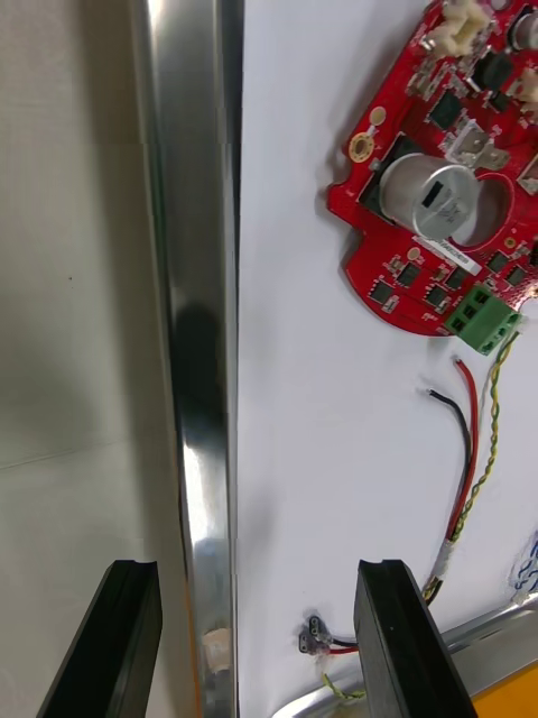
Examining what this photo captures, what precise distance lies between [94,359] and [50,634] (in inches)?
3.67

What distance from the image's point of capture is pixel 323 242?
11.4 cm

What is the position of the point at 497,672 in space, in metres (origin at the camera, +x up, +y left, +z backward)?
(-0.184, -0.139, -0.257)

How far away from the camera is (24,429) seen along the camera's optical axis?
10.3 cm

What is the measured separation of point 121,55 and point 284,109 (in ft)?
0.115

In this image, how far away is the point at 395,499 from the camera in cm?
17.5

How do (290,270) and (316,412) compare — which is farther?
(316,412)

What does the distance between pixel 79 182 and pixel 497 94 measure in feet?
0.309

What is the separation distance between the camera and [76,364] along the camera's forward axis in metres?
0.101

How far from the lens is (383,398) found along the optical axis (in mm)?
148

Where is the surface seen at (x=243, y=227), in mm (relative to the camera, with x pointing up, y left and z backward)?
(31, 4, -104)

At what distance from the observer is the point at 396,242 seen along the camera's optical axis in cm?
11.6

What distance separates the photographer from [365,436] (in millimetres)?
153

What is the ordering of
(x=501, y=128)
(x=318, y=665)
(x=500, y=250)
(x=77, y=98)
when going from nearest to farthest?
(x=77, y=98) → (x=501, y=128) → (x=500, y=250) → (x=318, y=665)

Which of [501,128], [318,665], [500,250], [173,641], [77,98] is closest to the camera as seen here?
[77,98]

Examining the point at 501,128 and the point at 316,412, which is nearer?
the point at 501,128

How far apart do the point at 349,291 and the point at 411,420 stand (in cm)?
6.1

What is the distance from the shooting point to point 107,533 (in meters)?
0.125

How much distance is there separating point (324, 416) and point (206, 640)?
0.083 m

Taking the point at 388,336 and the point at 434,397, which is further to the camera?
the point at 434,397

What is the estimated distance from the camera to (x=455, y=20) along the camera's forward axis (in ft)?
0.295

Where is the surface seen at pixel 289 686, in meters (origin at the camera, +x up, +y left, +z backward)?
(-0.155, -0.014, -0.208)

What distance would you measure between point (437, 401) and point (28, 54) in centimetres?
15.0
